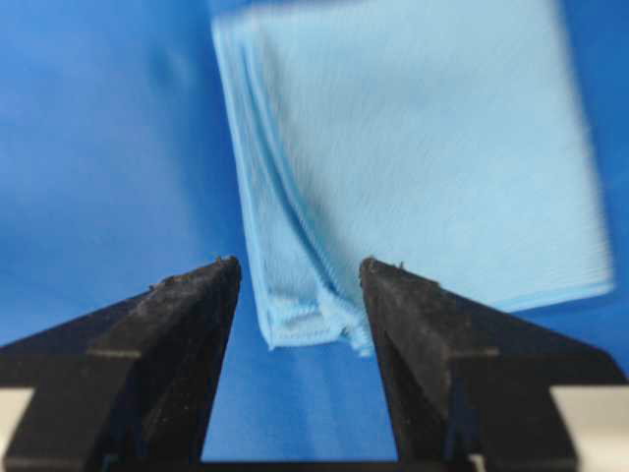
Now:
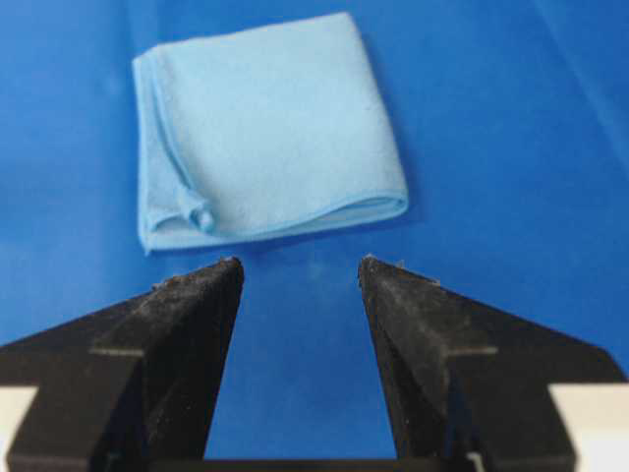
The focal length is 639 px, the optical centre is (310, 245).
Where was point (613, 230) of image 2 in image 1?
out of view
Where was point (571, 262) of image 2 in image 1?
out of view
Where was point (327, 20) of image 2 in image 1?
out of view
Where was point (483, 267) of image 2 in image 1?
out of view
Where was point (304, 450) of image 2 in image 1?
out of view
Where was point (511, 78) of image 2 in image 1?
out of view
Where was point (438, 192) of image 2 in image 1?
out of view
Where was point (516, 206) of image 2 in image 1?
out of view
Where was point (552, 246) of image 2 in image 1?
out of view
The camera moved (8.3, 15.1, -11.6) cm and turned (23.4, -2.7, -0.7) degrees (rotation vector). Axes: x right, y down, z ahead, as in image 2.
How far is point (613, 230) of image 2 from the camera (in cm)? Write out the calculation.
Same point in image 1: out of view, so can't triangulate
Depth by eye ≈ 34.6 cm
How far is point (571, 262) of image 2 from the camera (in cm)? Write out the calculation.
Same point in image 1: out of view, so can't triangulate
Depth by eye ≈ 33.8 cm
